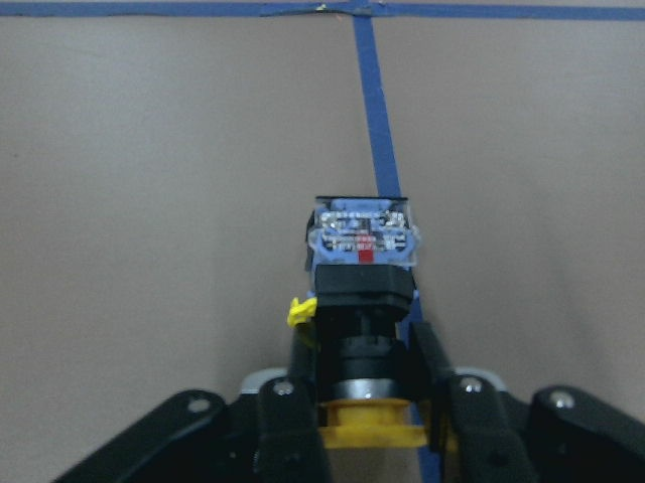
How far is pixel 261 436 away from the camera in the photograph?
3.48 inches

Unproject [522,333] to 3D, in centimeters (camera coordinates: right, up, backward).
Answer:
(7.3, -3.6, -17.9)

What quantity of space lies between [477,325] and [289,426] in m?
0.106

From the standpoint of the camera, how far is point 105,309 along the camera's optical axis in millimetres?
167

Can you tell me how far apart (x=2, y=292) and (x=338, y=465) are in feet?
0.431

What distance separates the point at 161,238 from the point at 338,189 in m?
0.072

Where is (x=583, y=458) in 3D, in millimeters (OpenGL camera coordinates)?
(51, -44, -94)

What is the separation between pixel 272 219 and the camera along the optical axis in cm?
18.8

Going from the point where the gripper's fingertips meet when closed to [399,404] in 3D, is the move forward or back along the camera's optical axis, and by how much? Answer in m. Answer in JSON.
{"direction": "back", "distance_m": 0.026}

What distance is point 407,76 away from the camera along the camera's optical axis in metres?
0.224

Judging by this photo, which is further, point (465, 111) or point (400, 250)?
point (465, 111)

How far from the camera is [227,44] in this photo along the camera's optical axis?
0.221 m

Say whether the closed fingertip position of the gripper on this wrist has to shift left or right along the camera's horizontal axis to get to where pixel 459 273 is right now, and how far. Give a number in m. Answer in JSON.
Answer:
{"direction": "right", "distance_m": 0.039}

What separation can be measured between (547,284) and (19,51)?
0.247m

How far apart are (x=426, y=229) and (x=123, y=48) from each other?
15.9cm

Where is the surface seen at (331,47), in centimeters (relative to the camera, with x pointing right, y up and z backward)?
(0.0, 9.3, -22.7)

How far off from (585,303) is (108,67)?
0.225m

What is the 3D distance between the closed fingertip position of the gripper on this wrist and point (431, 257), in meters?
0.052

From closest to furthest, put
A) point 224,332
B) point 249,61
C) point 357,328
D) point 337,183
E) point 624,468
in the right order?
point 624,468 → point 357,328 → point 224,332 → point 337,183 → point 249,61

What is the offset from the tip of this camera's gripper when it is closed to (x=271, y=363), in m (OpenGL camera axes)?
(-0.032, -0.005, -0.006)

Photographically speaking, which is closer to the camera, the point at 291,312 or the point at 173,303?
the point at 291,312

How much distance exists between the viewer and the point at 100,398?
15.5 centimetres

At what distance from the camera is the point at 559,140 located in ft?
0.716

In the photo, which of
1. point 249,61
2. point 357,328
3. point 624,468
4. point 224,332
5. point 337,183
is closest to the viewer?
point 624,468

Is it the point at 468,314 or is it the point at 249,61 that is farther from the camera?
the point at 249,61

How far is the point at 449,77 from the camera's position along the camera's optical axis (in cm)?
22.7

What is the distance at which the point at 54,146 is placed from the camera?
0.627ft
